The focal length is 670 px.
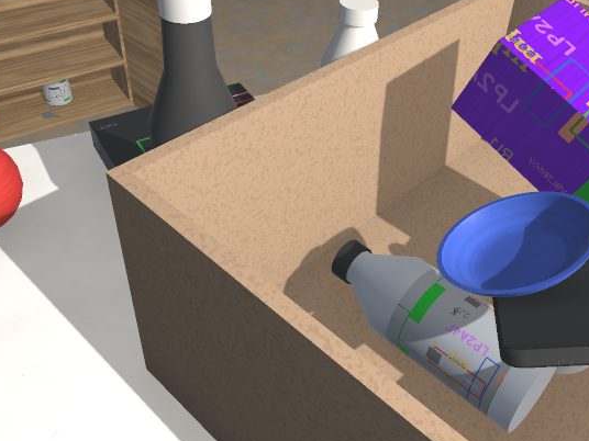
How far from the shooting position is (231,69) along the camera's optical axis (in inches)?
87.97

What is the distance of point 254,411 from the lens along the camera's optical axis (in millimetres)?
356

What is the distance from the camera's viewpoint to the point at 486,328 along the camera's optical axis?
413 millimetres

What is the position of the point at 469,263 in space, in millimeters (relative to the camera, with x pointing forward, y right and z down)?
(384, 101, 25)

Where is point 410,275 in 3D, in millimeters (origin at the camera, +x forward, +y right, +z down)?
(444, 77, 37)

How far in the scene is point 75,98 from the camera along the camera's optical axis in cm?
205.6

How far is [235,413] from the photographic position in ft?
1.239

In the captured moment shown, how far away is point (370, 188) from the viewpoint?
544 mm

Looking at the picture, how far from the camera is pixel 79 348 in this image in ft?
1.564

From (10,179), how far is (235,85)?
239 mm

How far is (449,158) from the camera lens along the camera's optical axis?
0.629m

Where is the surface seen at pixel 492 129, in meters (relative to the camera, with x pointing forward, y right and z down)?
(0.425, 0.129, -0.059)

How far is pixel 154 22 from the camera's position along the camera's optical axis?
1.751m
